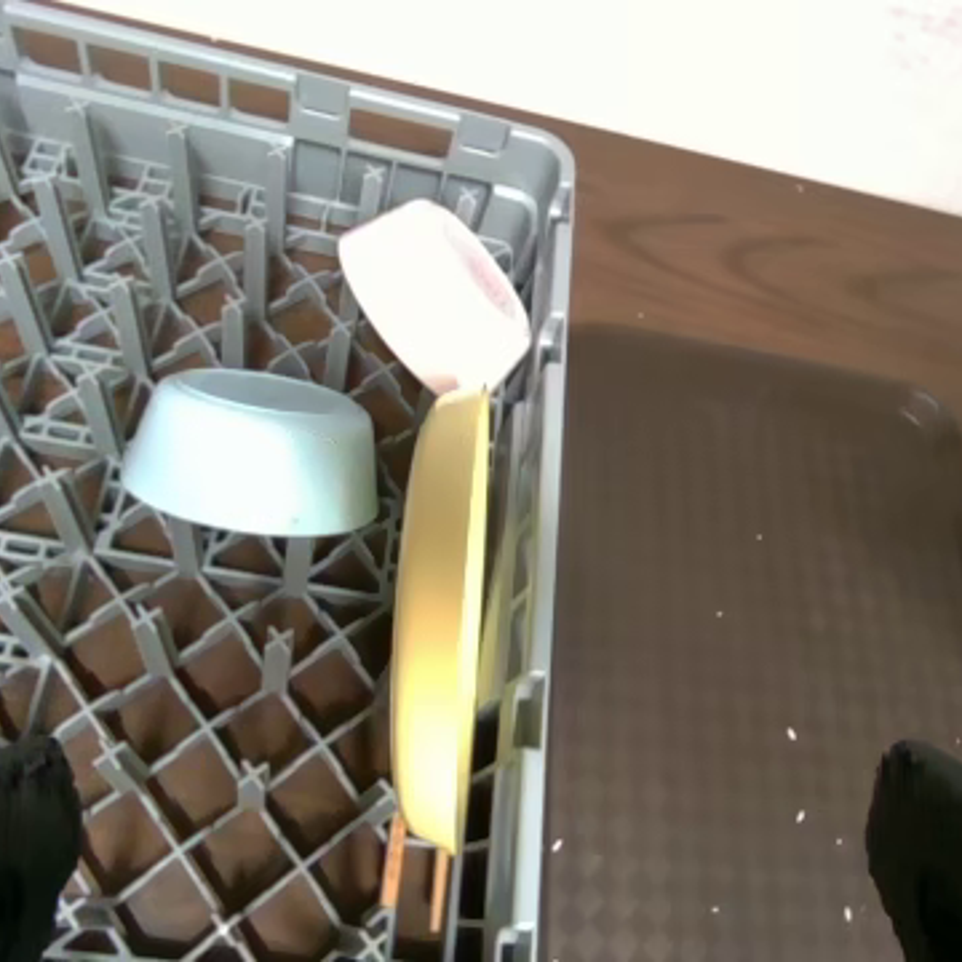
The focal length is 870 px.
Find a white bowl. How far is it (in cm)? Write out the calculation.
Location: (252, 444)
Endpoints: (135, 435), (373, 469)
Apparent size = sqrt((373 - 135)^2 + (469 - 435)^2) = 240 px
Real size ≈ 10.2 cm
Distance = focal length * real size / apparent size = 870 * 10.2 / 240 = 37.0 cm
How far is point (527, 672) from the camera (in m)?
0.36
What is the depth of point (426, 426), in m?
0.32
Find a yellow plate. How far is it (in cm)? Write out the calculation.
Location: (442, 557)
Endpoints: (421, 835), (454, 393)
Apparent size = sqrt((454 - 421)^2 + (835 - 393)^2) = 443 px
Real size ≈ 15.2 cm
Distance = focal length * real size / apparent size = 870 * 15.2 / 443 = 29.9 cm
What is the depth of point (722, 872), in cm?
43.5
